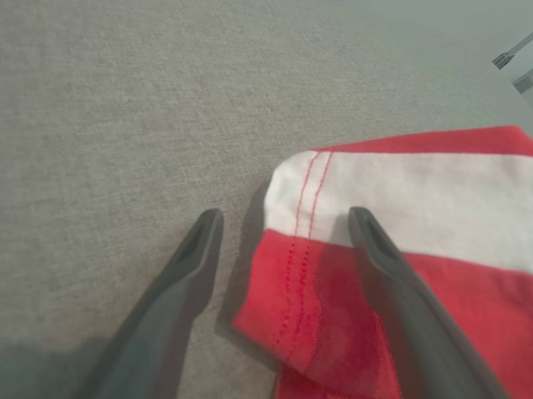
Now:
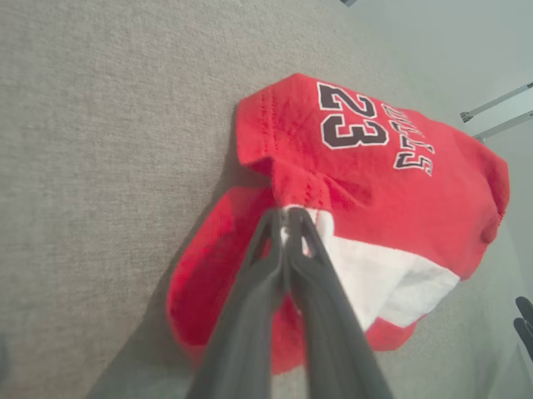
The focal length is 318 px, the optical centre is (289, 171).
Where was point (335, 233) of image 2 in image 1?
out of view
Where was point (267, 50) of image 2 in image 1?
[175, 172]
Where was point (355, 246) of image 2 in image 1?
out of view
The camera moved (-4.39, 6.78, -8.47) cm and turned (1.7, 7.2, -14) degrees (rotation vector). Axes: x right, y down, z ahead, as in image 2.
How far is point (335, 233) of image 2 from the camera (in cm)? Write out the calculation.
Same point in image 1: out of view, so can't triangulate
Estimated depth ≈ 12.6 cm
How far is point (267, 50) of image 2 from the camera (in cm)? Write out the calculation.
Same point in image 1: (175, 172)
Lens distortion: small
With the camera's turn undone = (175, 172) rotated by (-1.7, -7.2, 14) degrees = (130, 148)
Disparity in x = 130 − 267 = -137 px
Pixels from centre = 130 − 289 = -159 px
Depth = (focal length × move right − pixels from centre × move ahead) / disparity = (318 × (-4.39) − (-159) × (-8.47)) / (-137) = (-1396.02 − 1346.73) / (-137) = -2742.75 / (-137) = 20.0 cm
